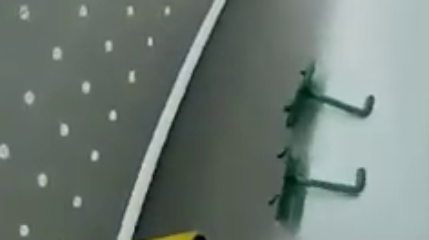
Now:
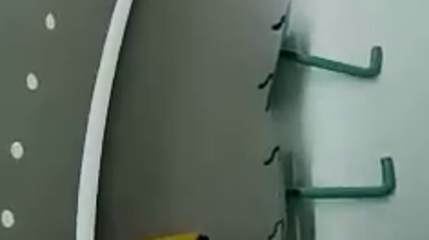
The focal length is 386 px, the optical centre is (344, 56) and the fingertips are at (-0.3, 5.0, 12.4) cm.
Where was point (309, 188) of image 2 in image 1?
[305, 178]
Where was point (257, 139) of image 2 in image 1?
[276, 143]
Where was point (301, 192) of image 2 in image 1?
[298, 180]
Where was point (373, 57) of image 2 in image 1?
[367, 102]
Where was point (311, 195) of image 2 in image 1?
[305, 183]
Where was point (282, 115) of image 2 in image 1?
[297, 132]
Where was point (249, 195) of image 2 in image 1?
[260, 177]
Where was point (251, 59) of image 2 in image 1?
[281, 91]
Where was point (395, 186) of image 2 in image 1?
[364, 187]
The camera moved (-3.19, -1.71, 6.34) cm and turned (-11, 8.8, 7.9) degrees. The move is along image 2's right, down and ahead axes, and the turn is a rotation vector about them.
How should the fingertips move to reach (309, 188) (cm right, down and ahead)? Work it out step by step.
Same point in image 1: (305, 178)
Lens distortion: small
Without the rotation = (305, 178) rotated by (11, -8.8, -7.9) degrees = (259, 110)
Parallax in y = 110 - 188 = -78 px
Pixels from centre = 110 - 56 = 54 px
Depth = (focal length * move down - pixels from centre * move ahead) / parallax = (386 * (-1.71) - 54 * 6.34) / (-78) = (-660.06 - 342.36) / (-78) = -1002.42 / (-78) = 12.9 cm
Right of the camera ≈ -1.2 cm
Down from the camera ≈ 4.6 cm
Offset = (right, down, depth) - fingertips = (-1.2, 4.6, 12.9) - (-0.3, 5.0, 12.4) = (-0.9, -0.4, 0.5) cm
If I closed now, would that point be between the fingertips? yes
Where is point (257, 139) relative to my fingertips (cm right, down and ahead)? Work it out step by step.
Same point in image 1: (276, 143)
Lens distortion: small
Without the rotation = (276, 143) rotated by (11, -8.8, -7.9) degrees = (223, 82)
Parallax in y = 82 - 139 = -57 px
Pixels from centre = 82 - 56 = 26 px
Depth = (focal length * move down - pixels from centre * move ahead) / parallax = (386 * (-1.71) - 26 * 6.34) / (-57) = (-660.06 - 164.84) / (-57) = -824.9 / (-57) = 14.5 cm
Right of the camera ≈ -3.4 cm
Down from the camera ≈ 3.2 cm
Offset = (right, down, depth) - fingertips = (-3.4, 3.2, 14.5) - (-0.3, 5.0, 12.4) = (-3.1, -1.8, 2.1) cm
If I closed now, would that point be between the fingertips? no
